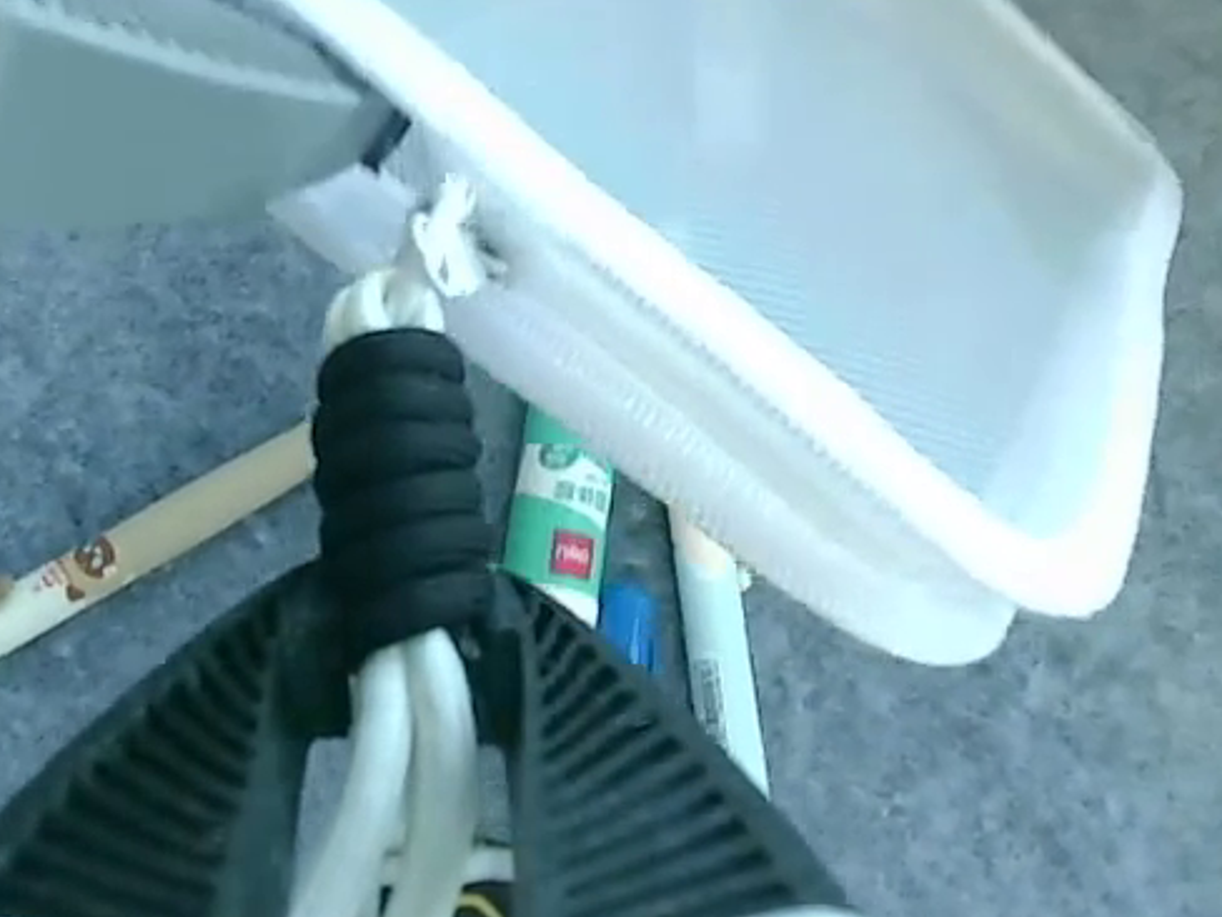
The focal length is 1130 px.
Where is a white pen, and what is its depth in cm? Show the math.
Location: (714, 647)
Opposite edges: (687, 657), (749, 650)
Apparent size = √((749 − 687)² + (657 − 650)²) = 62 px
Real size ≈ 1.2 cm
Distance = focal length × real size ÷ apparent size = 1130 × 1.2 ÷ 62 = 21.9 cm
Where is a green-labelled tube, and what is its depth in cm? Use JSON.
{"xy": [564, 504], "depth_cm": 21.6}
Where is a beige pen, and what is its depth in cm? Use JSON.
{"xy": [23, 612], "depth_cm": 20.5}
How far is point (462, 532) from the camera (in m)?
0.115
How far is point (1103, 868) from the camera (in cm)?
21.9
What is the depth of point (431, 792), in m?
0.112
